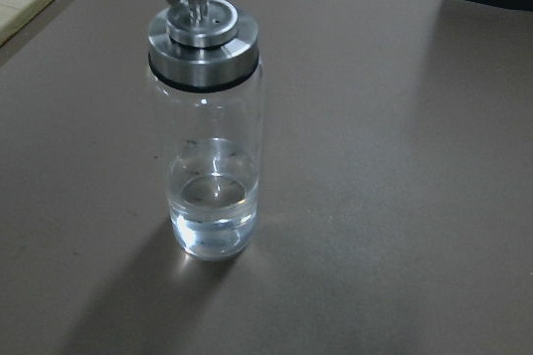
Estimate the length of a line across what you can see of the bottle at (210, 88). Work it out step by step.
Actual span ≈ 5.4 cm
Edge pixels: (153, 91), (262, 86)
Span in the image = √((262 − 153)² + (91 − 86)²) = 109 px
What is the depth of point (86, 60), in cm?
44.4
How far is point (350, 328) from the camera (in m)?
0.29
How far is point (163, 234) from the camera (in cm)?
32.4
